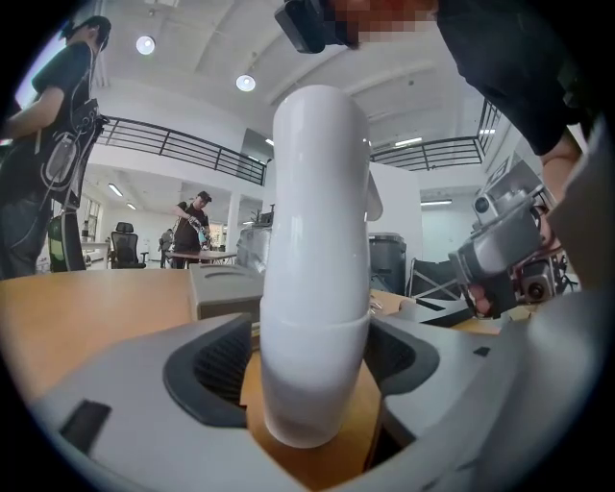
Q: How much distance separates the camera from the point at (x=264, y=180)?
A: 585.1 cm
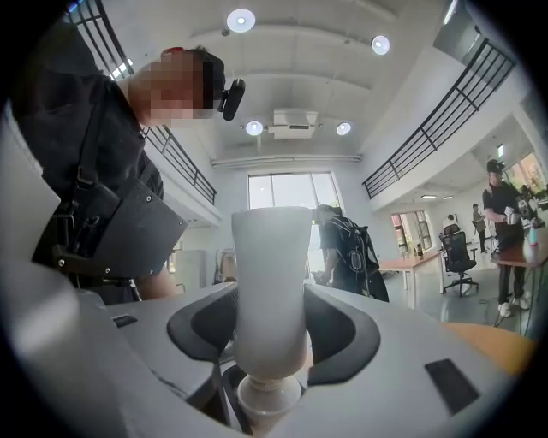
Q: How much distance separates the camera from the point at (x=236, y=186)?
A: 601.7 cm
